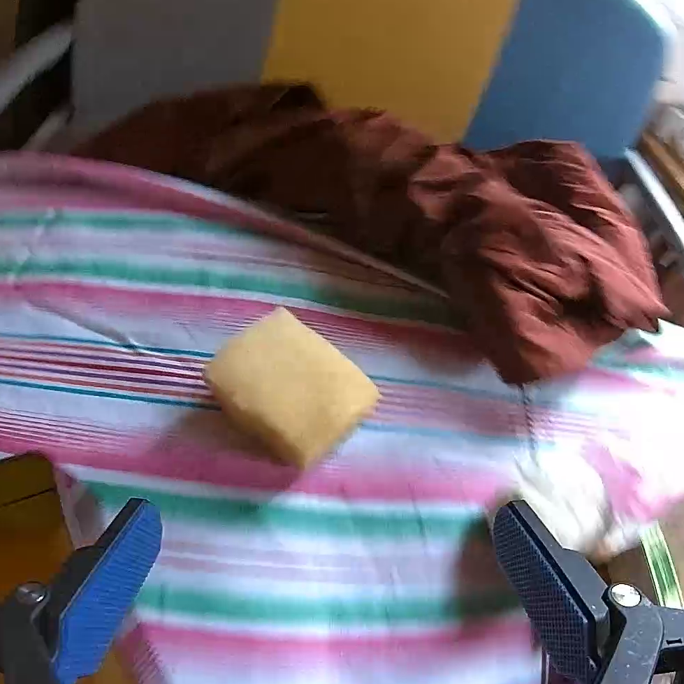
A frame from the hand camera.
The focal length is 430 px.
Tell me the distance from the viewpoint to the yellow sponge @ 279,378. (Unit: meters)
0.189

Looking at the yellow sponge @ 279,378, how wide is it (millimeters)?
66

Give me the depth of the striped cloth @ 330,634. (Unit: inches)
6.9

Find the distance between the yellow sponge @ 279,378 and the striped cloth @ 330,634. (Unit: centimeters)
12.2

